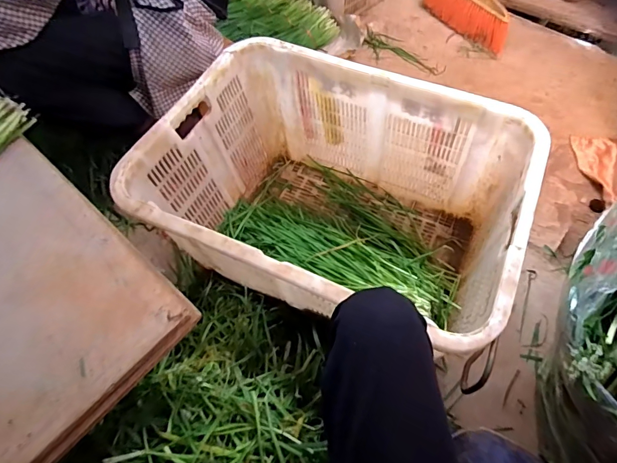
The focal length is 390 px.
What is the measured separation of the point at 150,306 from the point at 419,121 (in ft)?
1.965

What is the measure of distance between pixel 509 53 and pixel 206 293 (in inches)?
46.80

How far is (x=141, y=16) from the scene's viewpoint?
0.810m

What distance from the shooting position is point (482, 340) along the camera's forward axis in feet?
1.623

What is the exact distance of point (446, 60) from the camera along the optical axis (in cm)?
122.6

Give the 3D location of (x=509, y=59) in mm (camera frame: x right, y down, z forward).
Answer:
(669, -573, 1191)

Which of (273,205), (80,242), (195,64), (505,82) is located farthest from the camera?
(505,82)

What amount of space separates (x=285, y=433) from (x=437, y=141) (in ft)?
2.027

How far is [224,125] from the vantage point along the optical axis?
34.55 inches

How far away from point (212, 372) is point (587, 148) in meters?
1.098

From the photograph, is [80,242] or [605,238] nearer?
[605,238]

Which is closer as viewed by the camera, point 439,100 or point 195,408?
point 195,408

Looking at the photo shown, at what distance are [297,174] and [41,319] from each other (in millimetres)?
652

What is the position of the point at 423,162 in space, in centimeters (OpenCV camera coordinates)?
(27.2, -16.2, 88.1)

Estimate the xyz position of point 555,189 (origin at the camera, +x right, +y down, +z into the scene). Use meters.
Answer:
(0.662, -0.112, 0.966)

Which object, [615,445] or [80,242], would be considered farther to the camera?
[80,242]

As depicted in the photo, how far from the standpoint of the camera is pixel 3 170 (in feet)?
2.198

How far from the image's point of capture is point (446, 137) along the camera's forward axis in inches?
30.85

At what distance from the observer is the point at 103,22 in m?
0.890

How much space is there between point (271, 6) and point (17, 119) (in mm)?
980

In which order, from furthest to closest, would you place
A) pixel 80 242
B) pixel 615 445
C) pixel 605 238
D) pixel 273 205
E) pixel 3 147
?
pixel 273 205
pixel 3 147
pixel 80 242
pixel 605 238
pixel 615 445

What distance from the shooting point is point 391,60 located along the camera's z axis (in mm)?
1253

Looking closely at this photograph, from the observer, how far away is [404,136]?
0.846 m
